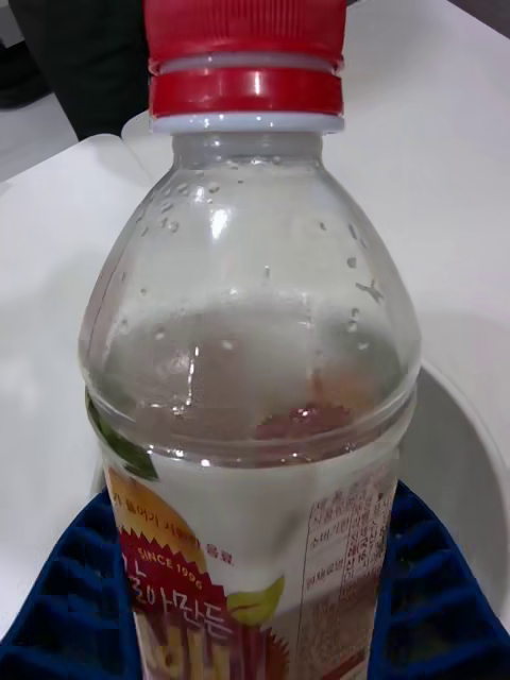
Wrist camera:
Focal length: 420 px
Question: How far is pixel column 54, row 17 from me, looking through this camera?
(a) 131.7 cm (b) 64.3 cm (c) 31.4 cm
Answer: (b) 64.3 cm

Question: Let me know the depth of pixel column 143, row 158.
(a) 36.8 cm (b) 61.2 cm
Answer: (b) 61.2 cm

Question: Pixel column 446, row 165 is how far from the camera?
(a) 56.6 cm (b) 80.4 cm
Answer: (a) 56.6 cm

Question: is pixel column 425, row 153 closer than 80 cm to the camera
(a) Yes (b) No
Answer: (a) Yes

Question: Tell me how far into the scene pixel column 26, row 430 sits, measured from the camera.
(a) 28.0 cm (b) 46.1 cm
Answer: (b) 46.1 cm

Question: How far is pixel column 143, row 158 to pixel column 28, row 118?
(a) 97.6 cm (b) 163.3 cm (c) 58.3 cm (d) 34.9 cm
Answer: (b) 163.3 cm

